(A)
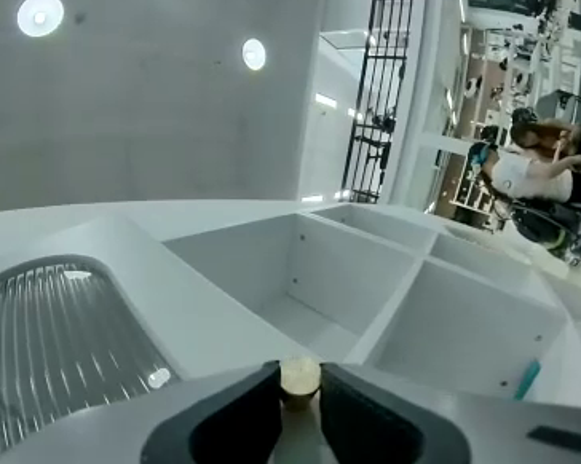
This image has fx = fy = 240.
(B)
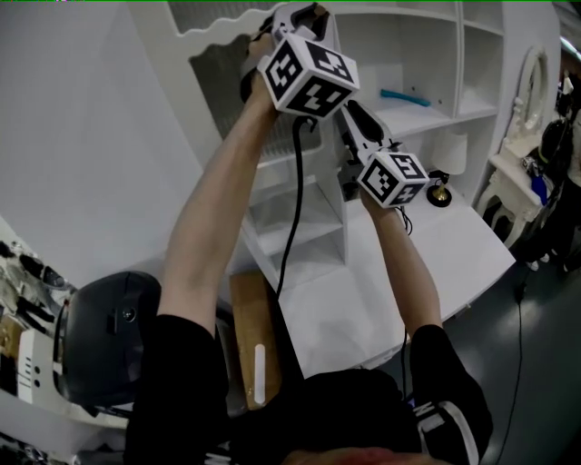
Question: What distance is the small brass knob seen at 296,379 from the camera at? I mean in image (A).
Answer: 0.1 m

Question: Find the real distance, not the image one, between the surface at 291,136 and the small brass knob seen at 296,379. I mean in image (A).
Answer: 6.2 m

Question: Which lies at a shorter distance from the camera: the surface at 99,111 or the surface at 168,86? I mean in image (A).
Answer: the surface at 99,111

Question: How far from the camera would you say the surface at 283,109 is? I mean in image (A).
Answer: 5.4 m

